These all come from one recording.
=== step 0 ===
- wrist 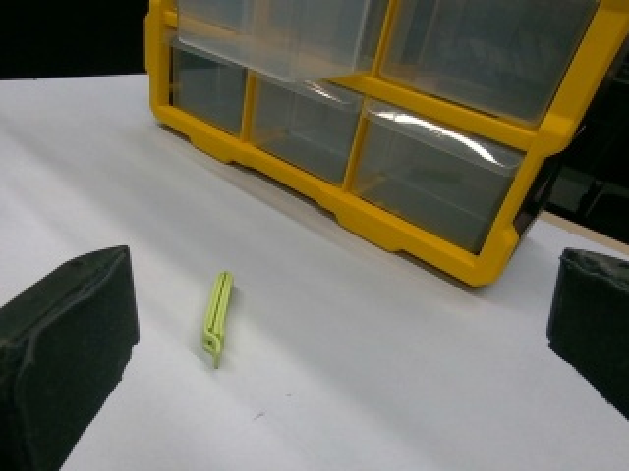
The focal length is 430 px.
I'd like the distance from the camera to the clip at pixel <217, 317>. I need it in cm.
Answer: 23.1
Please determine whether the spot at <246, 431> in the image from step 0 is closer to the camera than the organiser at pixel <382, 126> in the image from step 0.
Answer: yes
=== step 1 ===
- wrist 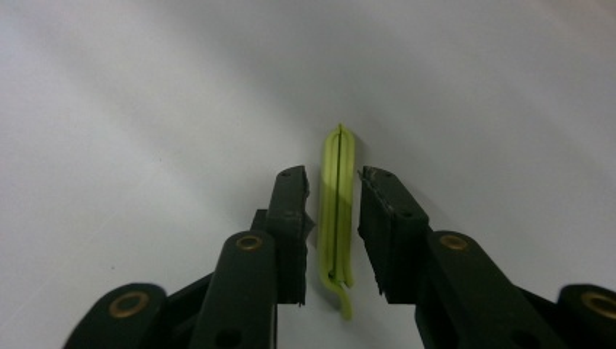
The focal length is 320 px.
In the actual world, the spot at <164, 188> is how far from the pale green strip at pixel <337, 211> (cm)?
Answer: 6.8
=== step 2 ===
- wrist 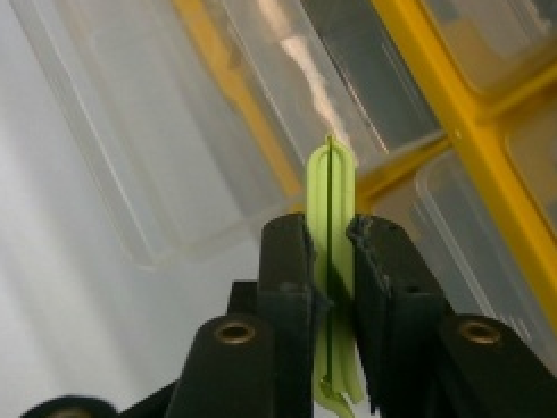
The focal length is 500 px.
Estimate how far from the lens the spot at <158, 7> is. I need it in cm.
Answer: 36.3
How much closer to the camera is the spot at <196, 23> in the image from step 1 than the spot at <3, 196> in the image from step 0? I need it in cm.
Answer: 18.4
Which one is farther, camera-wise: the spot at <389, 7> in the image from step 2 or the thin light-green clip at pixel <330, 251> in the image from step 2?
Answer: spot at <389, 7> in the image from step 2
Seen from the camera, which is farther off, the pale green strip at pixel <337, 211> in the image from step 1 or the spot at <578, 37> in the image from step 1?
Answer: spot at <578, 37> in the image from step 1
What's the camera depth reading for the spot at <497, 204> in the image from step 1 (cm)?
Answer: 12.4
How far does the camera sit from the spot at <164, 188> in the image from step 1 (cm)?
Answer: 11.8
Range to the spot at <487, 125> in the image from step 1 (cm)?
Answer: 12.6
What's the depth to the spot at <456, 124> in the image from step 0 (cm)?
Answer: 28.2
